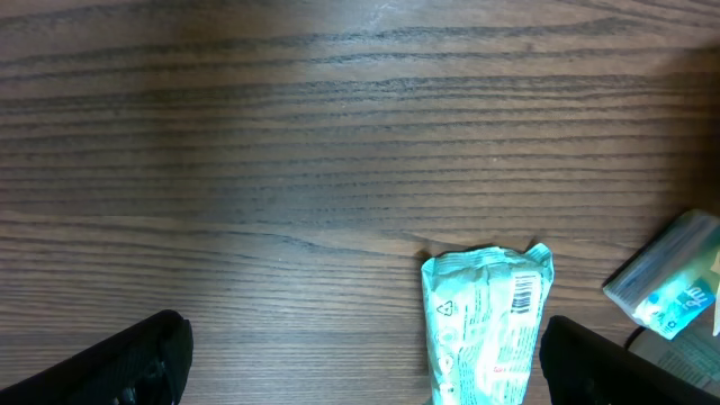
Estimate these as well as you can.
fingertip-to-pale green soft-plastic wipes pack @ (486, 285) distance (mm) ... 127
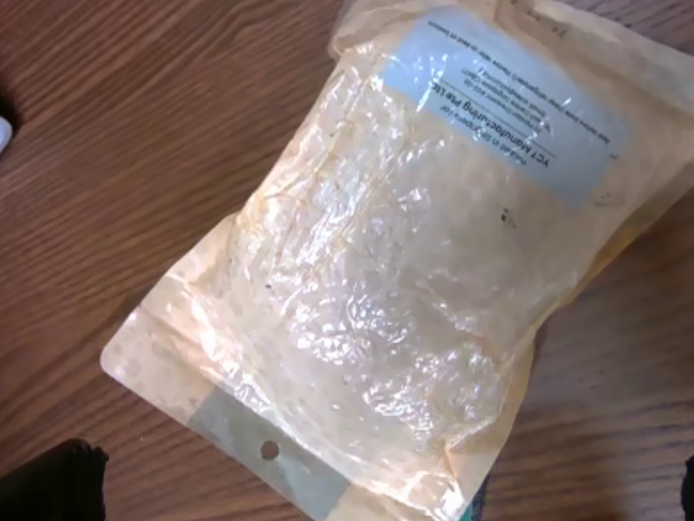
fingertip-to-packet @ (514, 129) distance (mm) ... 125
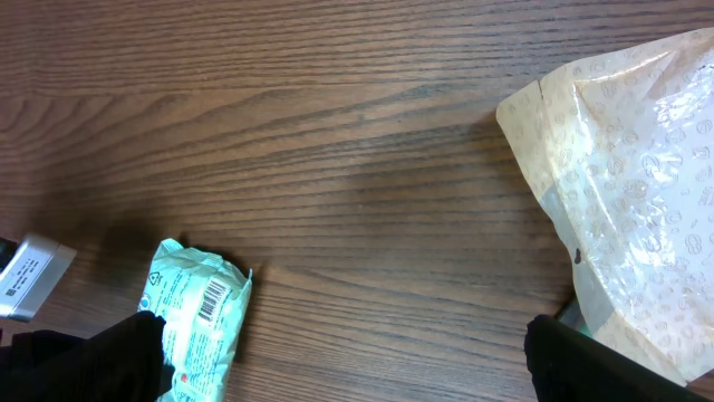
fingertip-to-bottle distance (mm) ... 193
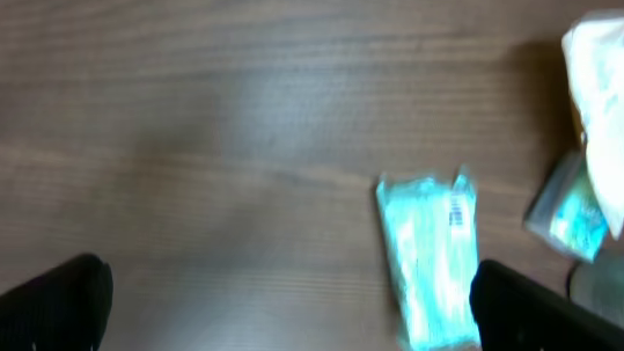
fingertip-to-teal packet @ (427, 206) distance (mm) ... 212
